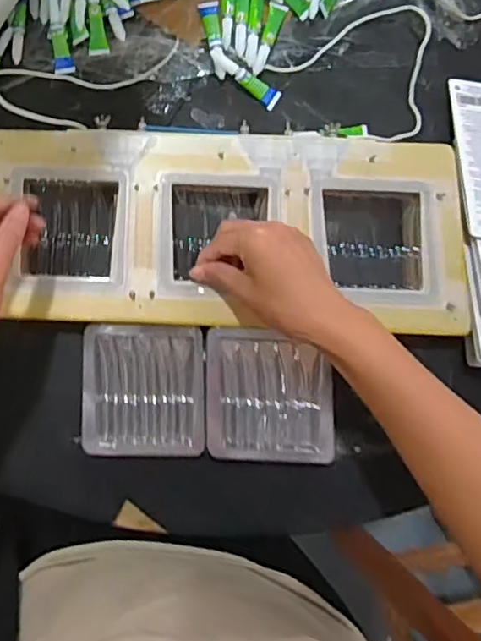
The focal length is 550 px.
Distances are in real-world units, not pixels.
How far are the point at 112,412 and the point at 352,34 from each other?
17.07 inches

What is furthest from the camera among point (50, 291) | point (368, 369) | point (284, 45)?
point (284, 45)

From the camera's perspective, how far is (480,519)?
0.40 metres

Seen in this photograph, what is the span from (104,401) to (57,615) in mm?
145

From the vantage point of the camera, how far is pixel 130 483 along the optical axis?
53.4 cm

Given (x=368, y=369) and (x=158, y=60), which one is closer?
(x=368, y=369)

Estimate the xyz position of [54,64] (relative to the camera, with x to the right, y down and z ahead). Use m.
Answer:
(-0.184, -0.252, 0.487)

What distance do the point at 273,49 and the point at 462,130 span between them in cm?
19.5

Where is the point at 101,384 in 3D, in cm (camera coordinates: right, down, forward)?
(-12.4, 5.0, 50.1)

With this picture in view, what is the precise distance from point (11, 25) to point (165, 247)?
0.27 meters

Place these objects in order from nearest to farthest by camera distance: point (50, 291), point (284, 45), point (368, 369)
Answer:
point (368, 369) → point (50, 291) → point (284, 45)

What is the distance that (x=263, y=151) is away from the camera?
49.6 centimetres

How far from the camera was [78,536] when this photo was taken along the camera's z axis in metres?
0.53

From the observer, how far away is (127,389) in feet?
1.67

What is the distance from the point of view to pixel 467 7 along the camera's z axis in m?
0.57

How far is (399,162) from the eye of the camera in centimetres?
52.4

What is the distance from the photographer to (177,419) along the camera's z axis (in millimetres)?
517

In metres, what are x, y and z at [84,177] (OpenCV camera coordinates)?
(-0.142, -0.128, 0.473)

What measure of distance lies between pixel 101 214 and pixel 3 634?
315mm

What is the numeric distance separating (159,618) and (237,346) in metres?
0.20

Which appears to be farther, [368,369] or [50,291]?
[50,291]

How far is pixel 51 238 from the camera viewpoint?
47.5cm
